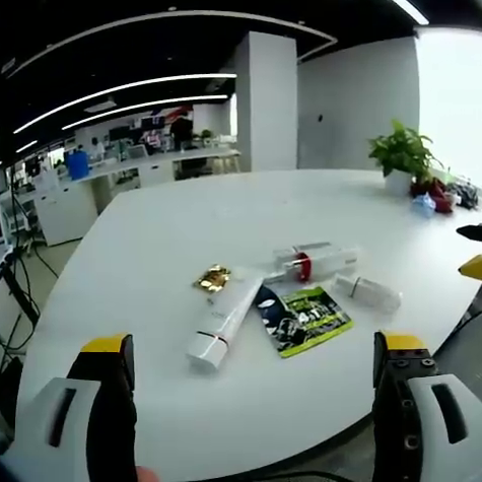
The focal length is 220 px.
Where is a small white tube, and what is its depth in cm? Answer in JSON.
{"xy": [218, 329], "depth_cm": 24.3}
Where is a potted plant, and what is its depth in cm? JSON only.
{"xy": [403, 154], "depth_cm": 70.9}
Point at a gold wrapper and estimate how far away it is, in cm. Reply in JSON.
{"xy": [213, 279], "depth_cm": 36.9}
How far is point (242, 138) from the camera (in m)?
2.787
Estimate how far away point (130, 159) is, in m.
2.925
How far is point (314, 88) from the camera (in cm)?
271.5
